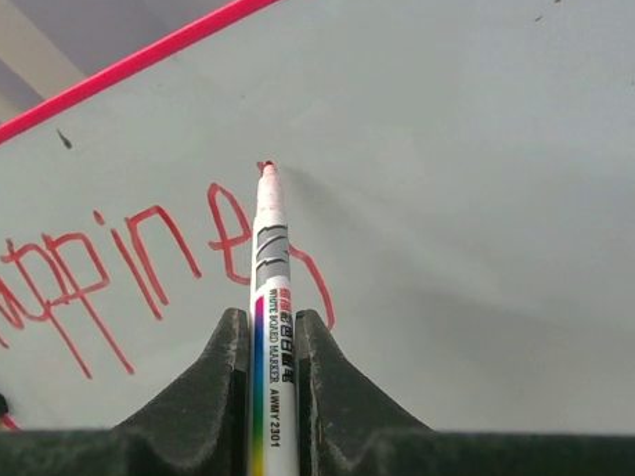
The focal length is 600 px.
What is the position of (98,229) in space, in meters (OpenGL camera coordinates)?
(-0.093, 0.004, -0.249)

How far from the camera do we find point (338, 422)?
9.1cm

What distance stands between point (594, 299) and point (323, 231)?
0.10 meters

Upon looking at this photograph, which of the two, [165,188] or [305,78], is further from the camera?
[165,188]

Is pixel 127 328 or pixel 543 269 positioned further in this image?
pixel 127 328

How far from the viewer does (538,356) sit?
0.790ft

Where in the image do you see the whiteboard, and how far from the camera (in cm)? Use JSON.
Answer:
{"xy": [583, 194], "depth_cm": 20.6}

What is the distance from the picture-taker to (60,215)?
248mm

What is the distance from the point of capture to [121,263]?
256mm

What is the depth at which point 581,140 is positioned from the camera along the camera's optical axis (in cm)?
19.7

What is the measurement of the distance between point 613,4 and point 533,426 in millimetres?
169

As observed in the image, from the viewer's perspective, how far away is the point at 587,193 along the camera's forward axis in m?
0.20

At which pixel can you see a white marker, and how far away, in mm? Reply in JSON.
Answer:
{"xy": [271, 251], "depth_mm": 155}

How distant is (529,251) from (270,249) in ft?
0.35

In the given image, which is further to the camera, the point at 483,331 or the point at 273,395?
the point at 483,331

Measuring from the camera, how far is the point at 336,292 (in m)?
0.24

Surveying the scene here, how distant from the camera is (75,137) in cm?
22.8

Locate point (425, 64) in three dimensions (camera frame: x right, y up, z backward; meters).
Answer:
(0.034, 0.055, -0.194)

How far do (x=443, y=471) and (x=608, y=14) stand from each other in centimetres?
17.7
